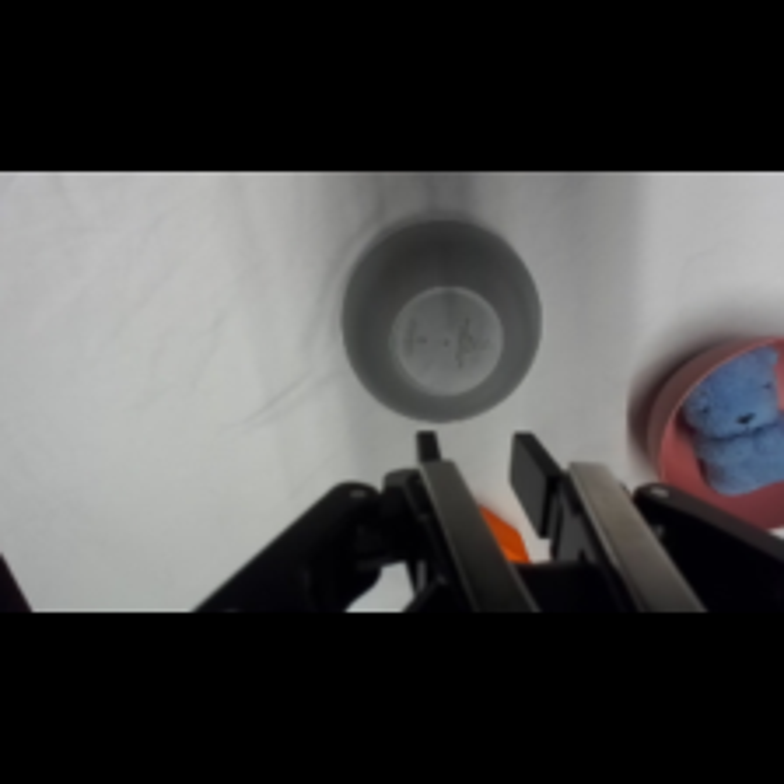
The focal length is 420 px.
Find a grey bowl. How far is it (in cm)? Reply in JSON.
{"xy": [439, 320], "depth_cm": 32.1}
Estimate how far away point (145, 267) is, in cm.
36.8
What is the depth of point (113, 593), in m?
0.487
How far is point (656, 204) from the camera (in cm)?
34.7
